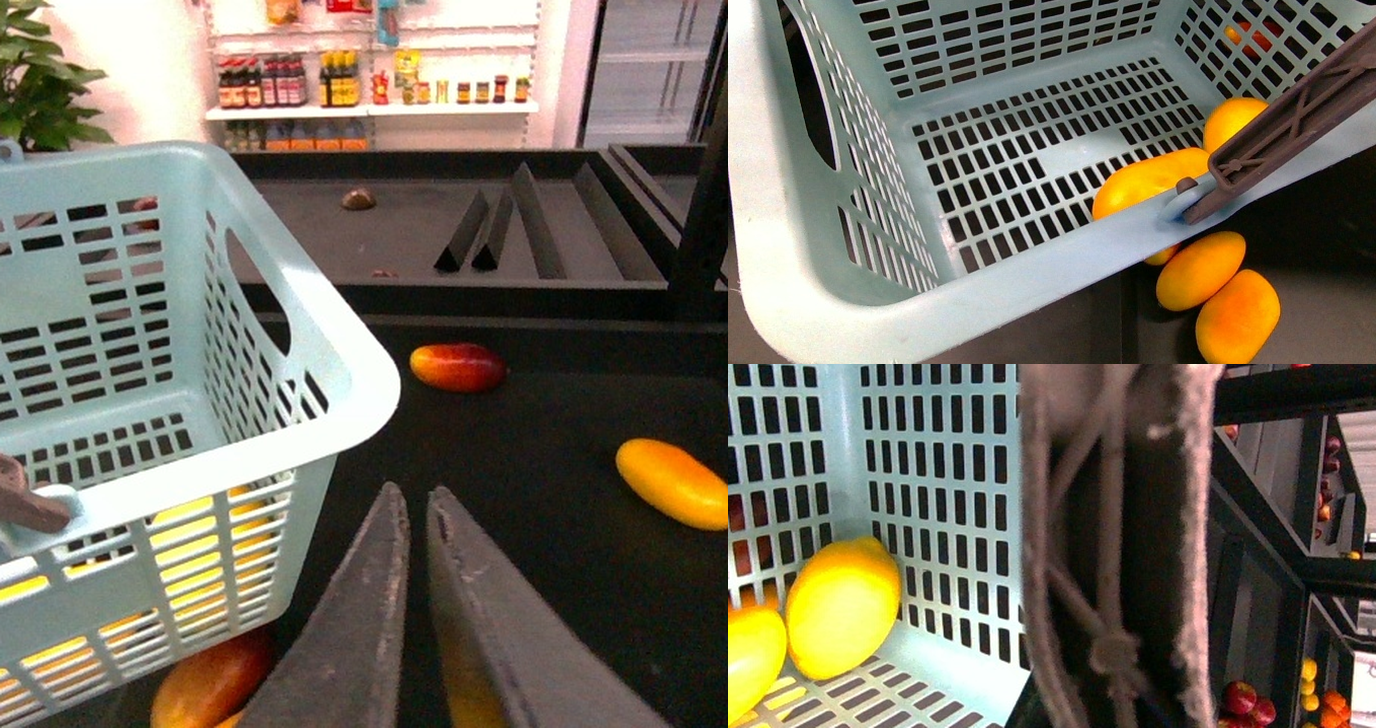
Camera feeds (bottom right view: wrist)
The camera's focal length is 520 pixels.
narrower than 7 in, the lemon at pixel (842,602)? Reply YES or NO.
YES.
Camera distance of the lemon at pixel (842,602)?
Approximately 11.5 in.
